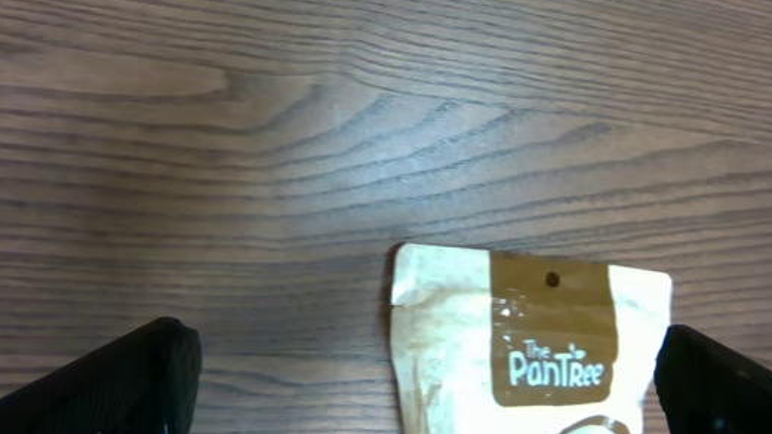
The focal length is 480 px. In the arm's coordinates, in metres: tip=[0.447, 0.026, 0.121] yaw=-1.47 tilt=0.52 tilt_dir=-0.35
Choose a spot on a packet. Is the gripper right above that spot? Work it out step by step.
Packet: at (526, 332)
Spot straight below the gripper: (353, 251)
Offset right in the picture ≈ 0.075 m
Offset up in the picture ≈ -0.035 m
Picture right, in the arm's axes = (cos(yaw), sin(yaw)) = (cos(-1.47), sin(-1.47)) = (0.101, -0.995)
Picture up, in the arm's axes = (-sin(yaw), cos(yaw)) = (0.995, 0.101)
Move = offset right · picture right + offset up · picture up = 0.075 · (0.101, -0.995) + (-0.035) · (0.995, 0.101) = (-0.027, -0.078) m
Target = tip + move = (0.447, 0.026) + (-0.027, -0.078) = (0.420, -0.052) m
Distance to move = √((-0.027)² + (-0.078)²) = 0.083 m
Lined up (within 0.02 m)? 0.083 ≥ 0.02, so no
